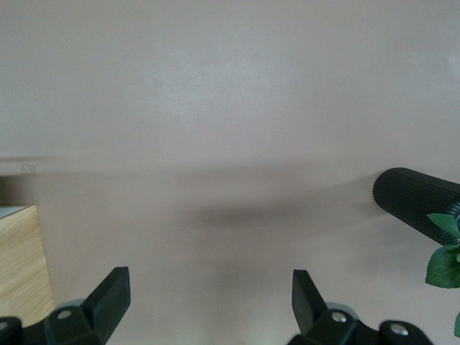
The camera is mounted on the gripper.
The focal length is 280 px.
The separation between the fingertips and the black vase seen at (410, 194) measures 415mm.
